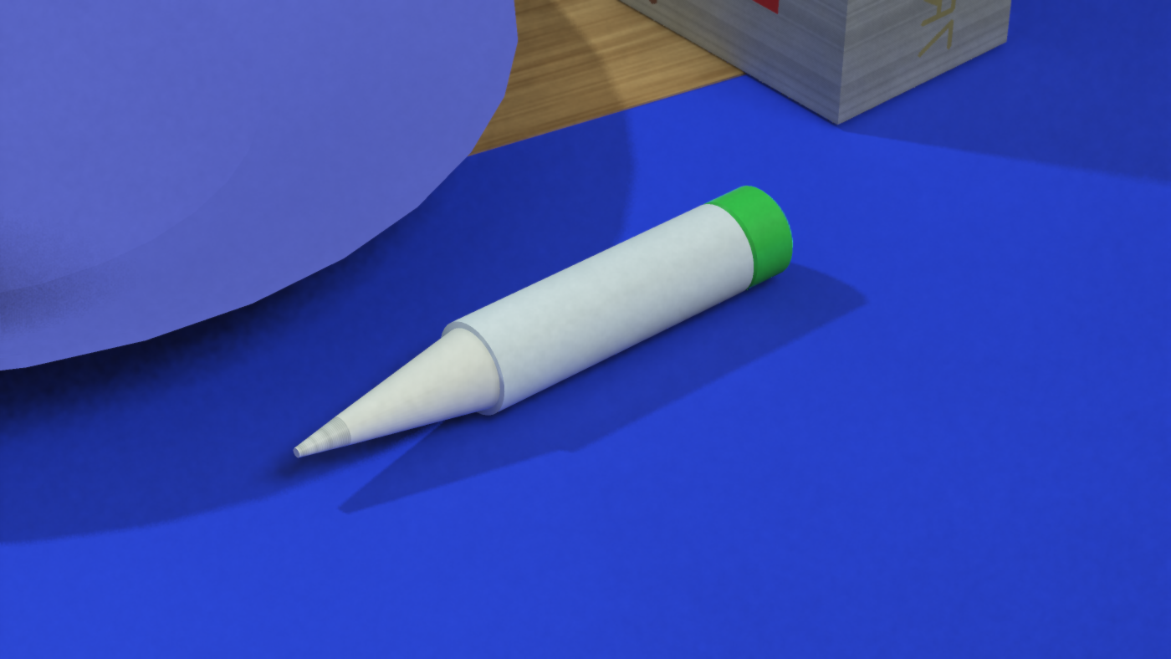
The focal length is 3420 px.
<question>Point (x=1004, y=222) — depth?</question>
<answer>65.1 cm.</answer>
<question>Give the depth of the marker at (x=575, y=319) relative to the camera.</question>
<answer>59.6 cm.</answer>
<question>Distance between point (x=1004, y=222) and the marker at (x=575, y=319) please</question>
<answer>10.0 cm.</answer>
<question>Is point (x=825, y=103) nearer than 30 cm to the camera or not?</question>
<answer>No.</answer>
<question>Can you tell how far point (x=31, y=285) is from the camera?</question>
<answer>61.8 cm.</answer>
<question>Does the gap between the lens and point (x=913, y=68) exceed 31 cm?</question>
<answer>Yes.</answer>
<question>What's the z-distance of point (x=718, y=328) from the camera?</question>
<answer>62.0 cm.</answer>
